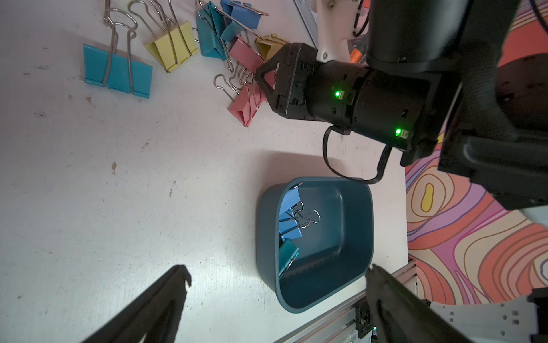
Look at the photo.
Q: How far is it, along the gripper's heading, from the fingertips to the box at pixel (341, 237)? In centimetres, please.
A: 23.8 cm in the pointing direction.
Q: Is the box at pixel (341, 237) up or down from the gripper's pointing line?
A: It's down.
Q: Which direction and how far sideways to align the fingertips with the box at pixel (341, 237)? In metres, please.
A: For the box at pixel (341, 237): 0.141 m right.
